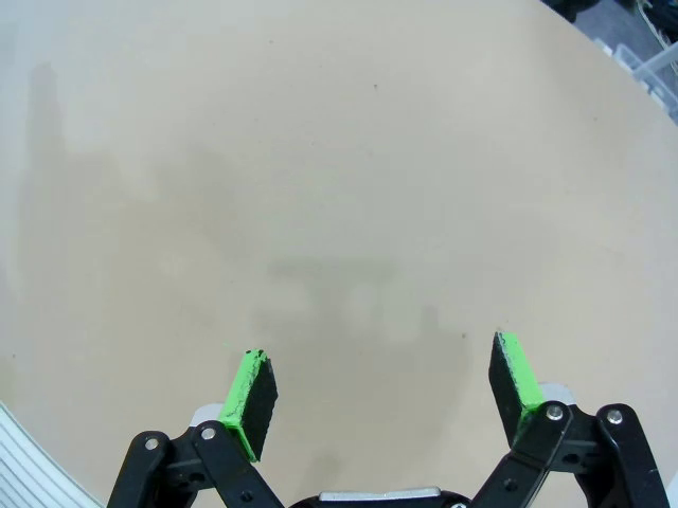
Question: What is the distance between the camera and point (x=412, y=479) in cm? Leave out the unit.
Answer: 23.9

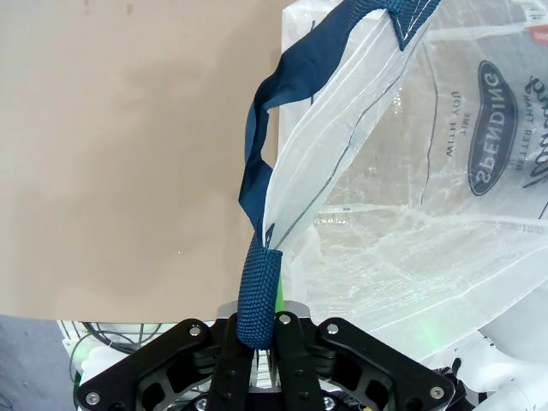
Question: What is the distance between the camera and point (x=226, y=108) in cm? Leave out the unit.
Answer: 32.4

